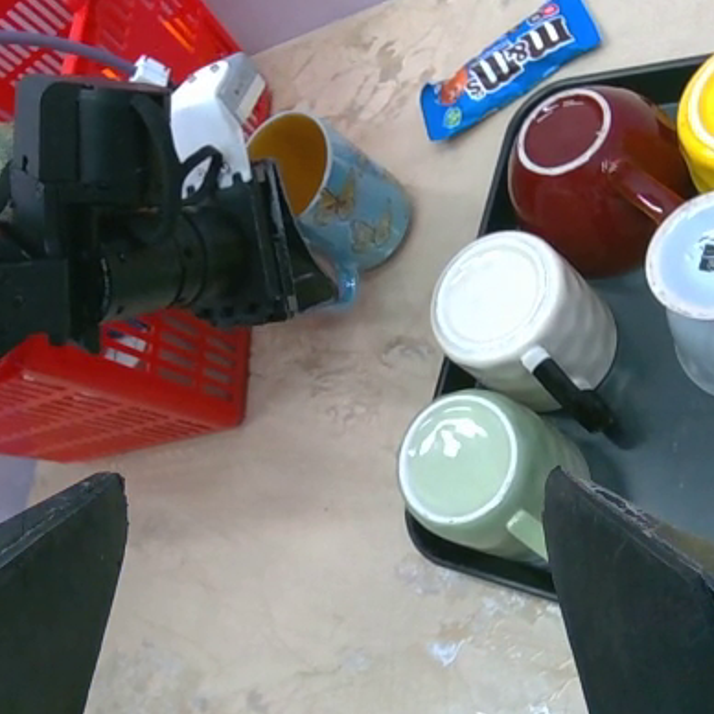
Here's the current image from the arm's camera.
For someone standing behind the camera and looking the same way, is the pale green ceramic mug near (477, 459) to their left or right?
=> right
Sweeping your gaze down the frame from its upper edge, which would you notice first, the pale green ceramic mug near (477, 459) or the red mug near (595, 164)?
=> the red mug
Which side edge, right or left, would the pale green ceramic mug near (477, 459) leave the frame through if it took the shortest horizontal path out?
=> right
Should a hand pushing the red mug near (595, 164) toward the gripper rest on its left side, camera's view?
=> no
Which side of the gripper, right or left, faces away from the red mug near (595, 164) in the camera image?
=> left
